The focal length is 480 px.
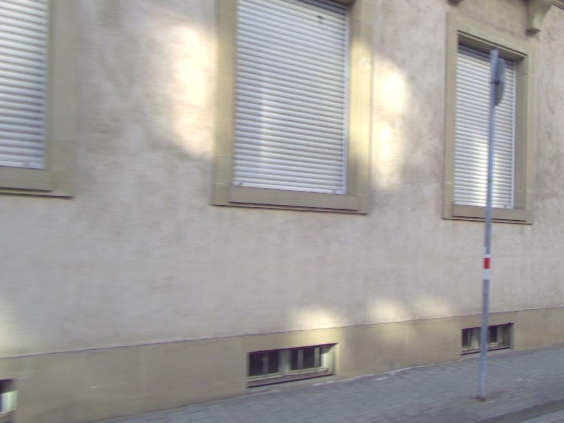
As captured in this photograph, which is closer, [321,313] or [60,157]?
[60,157]

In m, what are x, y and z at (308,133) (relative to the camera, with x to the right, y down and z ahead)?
(0.29, -0.79, 5.07)

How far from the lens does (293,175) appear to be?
506 centimetres

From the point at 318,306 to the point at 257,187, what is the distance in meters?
1.31

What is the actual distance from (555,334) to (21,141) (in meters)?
6.84

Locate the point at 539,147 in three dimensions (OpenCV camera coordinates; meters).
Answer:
(3.66, -0.88, 6.47)

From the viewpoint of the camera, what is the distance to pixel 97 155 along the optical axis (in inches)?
160

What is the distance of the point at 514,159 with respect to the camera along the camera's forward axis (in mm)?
6385

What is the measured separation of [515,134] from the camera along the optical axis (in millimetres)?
6384

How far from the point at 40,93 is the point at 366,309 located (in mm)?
3486

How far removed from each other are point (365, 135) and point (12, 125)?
3133mm

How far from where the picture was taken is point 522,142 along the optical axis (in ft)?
20.7

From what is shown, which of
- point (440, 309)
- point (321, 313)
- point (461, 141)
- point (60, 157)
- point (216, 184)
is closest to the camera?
point (60, 157)

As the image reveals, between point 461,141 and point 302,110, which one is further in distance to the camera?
point 461,141

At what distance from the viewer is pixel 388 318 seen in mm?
5218

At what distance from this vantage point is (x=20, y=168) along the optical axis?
3.80 meters

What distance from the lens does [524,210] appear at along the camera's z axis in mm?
6219

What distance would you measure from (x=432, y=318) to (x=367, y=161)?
6.46 feet

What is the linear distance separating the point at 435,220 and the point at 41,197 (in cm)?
402

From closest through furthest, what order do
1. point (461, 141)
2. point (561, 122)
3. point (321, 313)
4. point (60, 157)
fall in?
point (60, 157) < point (321, 313) < point (461, 141) < point (561, 122)

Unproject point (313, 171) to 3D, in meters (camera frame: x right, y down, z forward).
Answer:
(0.35, -0.40, 5.09)

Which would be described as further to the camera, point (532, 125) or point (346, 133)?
point (532, 125)

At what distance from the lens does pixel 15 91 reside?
13.1 feet
